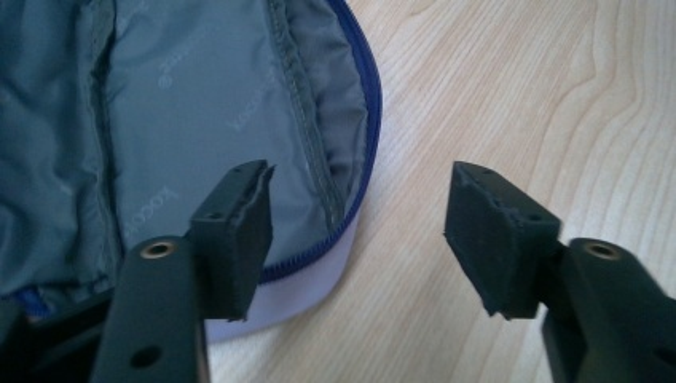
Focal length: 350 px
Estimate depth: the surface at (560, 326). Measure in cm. 6.9
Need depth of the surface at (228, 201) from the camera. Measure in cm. 8.2
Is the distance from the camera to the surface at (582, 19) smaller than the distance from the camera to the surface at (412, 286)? no
